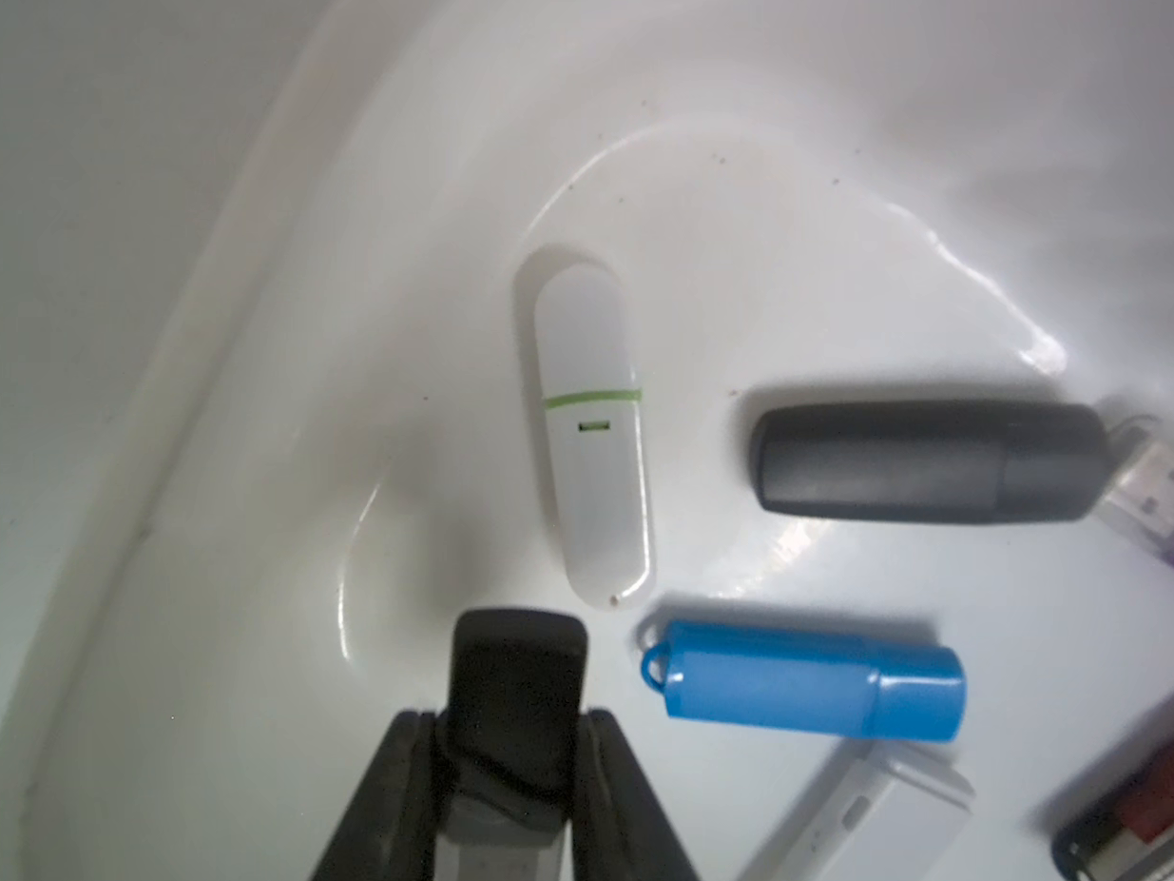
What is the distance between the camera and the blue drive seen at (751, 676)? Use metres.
Approx. 0.116 metres.
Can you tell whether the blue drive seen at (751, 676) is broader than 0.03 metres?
No.
